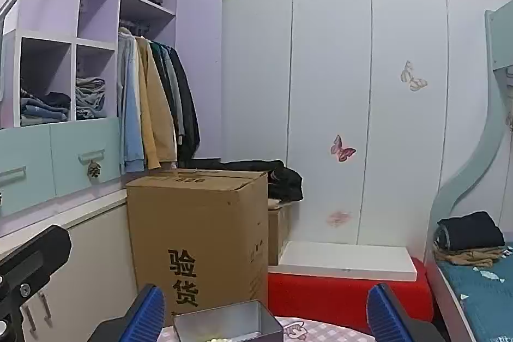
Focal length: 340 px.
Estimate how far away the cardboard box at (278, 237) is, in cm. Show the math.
Real span ~ 27.8 cm
Opposite edges: (277, 265), (280, 203)
Apparent span = sqrt((280 - 277)**2 + (265 - 203)**2) = 62 px
Depth = focal length * real span / apparent span = 340 * 27.8 / 62 = 152.5 cm
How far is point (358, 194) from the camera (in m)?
1.688
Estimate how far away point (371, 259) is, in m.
1.548
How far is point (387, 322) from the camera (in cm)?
10.1
